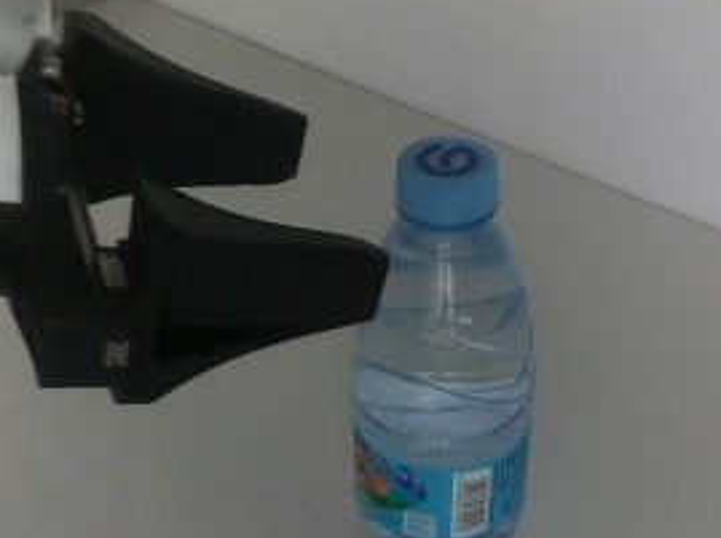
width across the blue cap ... 0.030 metres.
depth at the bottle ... 0.389 metres.
